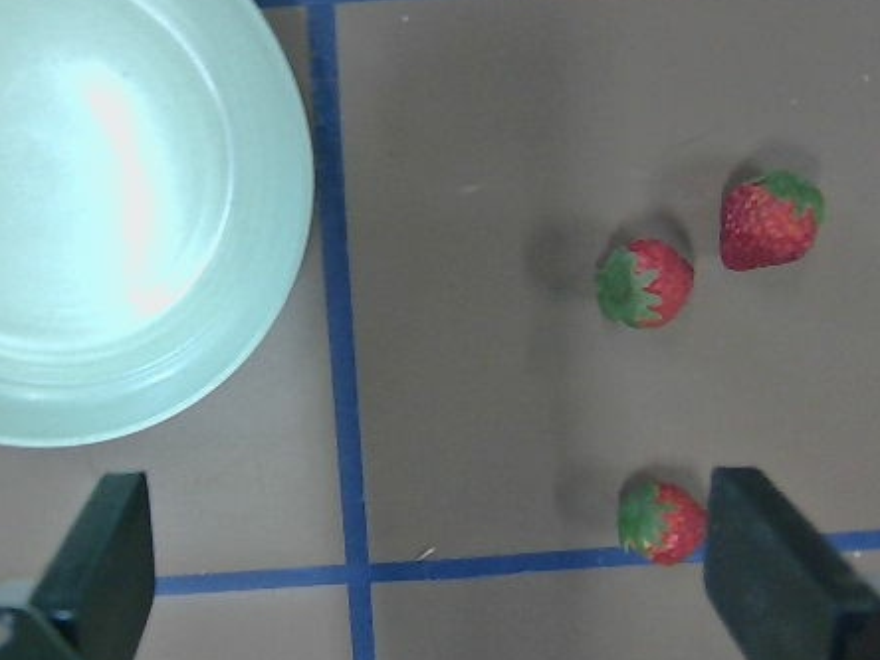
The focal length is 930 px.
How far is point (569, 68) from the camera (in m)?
0.321
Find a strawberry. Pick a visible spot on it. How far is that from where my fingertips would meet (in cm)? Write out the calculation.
Where the fingertips would meet: pixel (427, 494), depth: about 15.9 cm
Strawberry: pixel (773, 213), depth: about 30.9 cm
Ahead = object depth - fingertip depth = 30.9 - 15.9 = 15.0 cm
Right of the fingertips: about 12.6 cm
Down from the fingertips: about -5.7 cm
Distance = sqrt(ahead^2 + right^2 + down^2) = sqrt(15.0^2 + 12.6^2 + (-5.7)^2) = 20.4 cm
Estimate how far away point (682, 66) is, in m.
0.321
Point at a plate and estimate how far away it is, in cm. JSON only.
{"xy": [16, 167], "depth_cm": 32.5}
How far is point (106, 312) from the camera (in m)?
0.340
